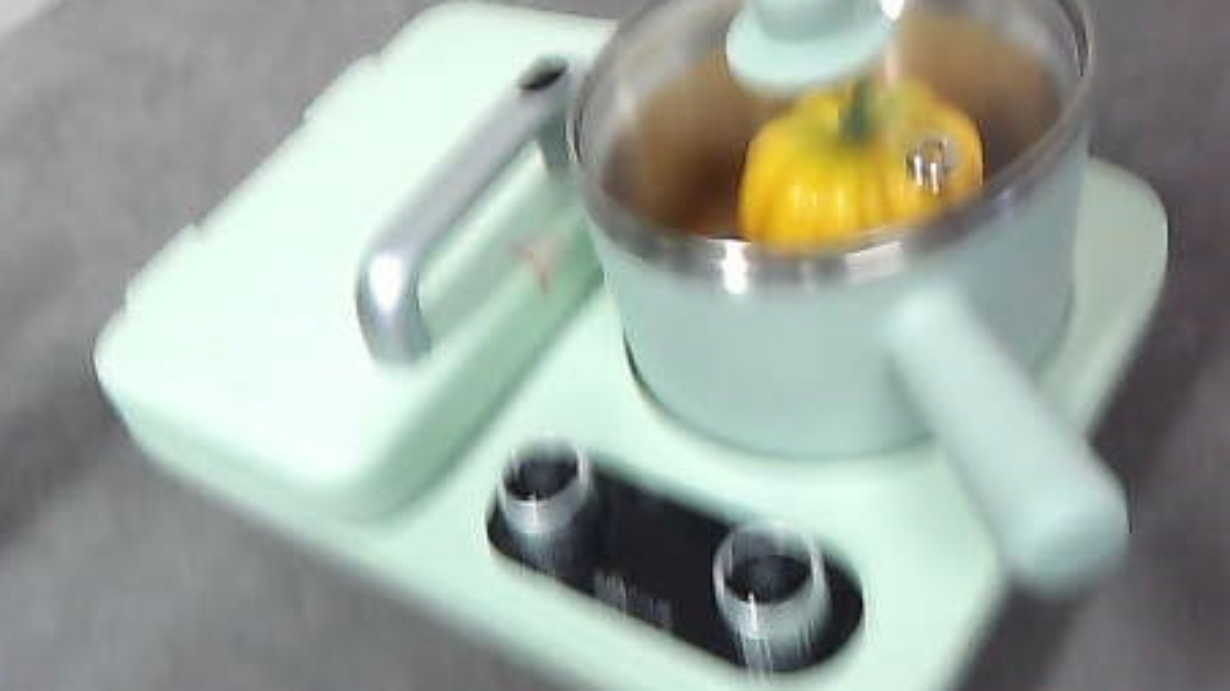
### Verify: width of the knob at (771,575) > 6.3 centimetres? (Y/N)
N

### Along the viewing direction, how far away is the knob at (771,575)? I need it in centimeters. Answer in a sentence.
I'd estimate 36.3 centimetres.

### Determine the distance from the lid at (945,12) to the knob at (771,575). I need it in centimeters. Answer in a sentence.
My estimate is 18.8 centimetres.

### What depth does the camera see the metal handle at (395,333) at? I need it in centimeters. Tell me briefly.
About 42.7 centimetres from the camera.

